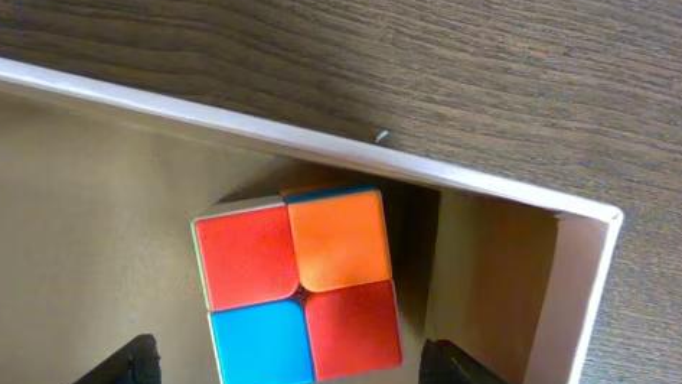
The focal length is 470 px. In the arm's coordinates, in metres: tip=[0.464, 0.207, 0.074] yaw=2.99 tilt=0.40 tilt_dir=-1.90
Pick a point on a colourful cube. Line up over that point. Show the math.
Colourful cube: at (247, 262)
Spot straight below the gripper: (287, 318)
Gap right in the image ≈ -0.010 m
Gap up in the image ≈ 0.016 m
Image right, in the arm's axes = (cos(yaw), sin(yaw)) = (cos(2.99), sin(2.99)) = (-0.989, 0.151)
Image up, in the arm's axes = (-sin(yaw), cos(yaw)) = (-0.151, -0.989)
Move = gap right × image right + gap up × image up = -0.010 × (-0.989, 0.151) + 0.016 × (-0.151, -0.989) = (0.007, -0.017) m
Goal = tip + move = (0.464, 0.207) + (0.007, -0.017) = (0.471, 0.190) m
Distance to move = √(0.007² + (-0.017)²) = 0.018 m
Lined up already (within 0.02 m)? 0.018 < 0.02, so yes
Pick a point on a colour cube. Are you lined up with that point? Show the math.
Colour cube: at (291, 249)
Spot straight below the gripper: (287, 318)
Gap right in the image ≈ 0.001 m
Gap up in the image ≈ 0.018 m
Image right, in the arm's axes = (cos(yaw), sin(yaw)) = (cos(2.99), sin(2.99)) = (-0.989, 0.151)
Image up, in the arm's axes = (-sin(yaw), cos(yaw)) = (-0.151, -0.989)
Move = gap right × image right + gap up × image up = 0.001 × (-0.989, 0.151) + 0.018 × (-0.151, -0.989) = (-0.004, -0.018) m
Goal = tip + move = (0.464, 0.207) + (-0.004, -0.018) = (0.460, 0.189) m
Distance to move = √((-0.004)² + (-0.018)²) = 0.018 m
Lined up (within 0.02 m)? 0.018 < 0.02, so yes
